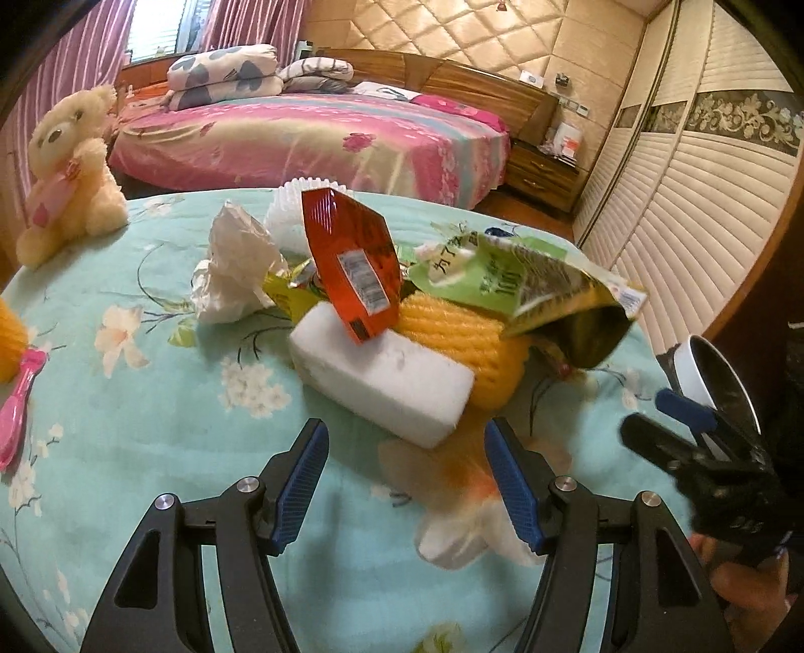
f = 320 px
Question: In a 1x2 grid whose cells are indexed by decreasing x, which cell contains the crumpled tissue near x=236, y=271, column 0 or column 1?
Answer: column 1

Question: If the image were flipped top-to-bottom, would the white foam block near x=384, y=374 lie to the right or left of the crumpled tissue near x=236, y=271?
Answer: right

